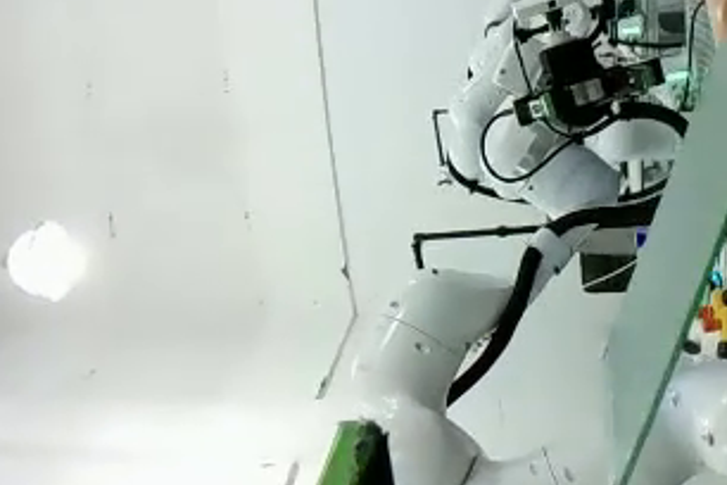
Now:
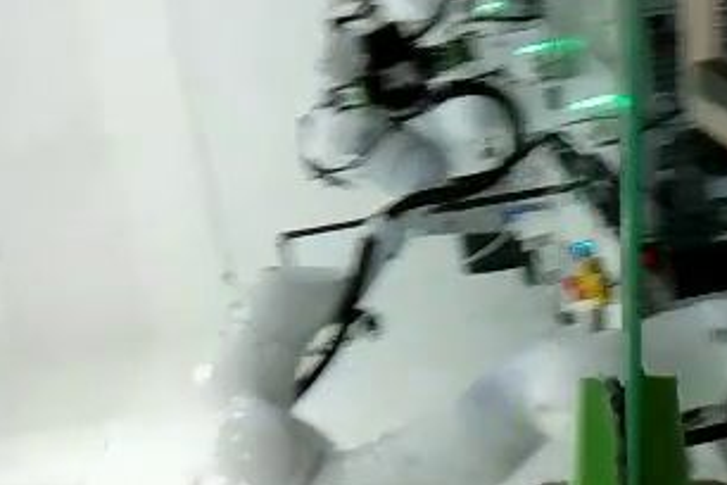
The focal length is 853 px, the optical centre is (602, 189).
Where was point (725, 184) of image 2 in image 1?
out of view
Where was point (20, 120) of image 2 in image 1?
[150, 99]
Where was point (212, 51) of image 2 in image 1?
[350, 49]
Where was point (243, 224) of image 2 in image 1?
[365, 222]
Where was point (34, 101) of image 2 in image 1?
[166, 82]
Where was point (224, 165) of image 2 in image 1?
[352, 162]
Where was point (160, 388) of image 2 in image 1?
[266, 375]
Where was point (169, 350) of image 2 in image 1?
[279, 339]
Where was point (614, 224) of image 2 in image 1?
out of view
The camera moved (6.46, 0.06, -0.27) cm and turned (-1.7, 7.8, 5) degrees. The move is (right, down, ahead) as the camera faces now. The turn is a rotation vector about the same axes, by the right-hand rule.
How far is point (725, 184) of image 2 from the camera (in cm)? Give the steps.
Match in image 1: out of view, so can't triangulate
Depth ~ 229.3 cm
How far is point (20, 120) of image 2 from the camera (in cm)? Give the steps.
Match in image 1: (150, 99)
Lens distortion: too large to triangulate
Depth ~ 436.2 cm
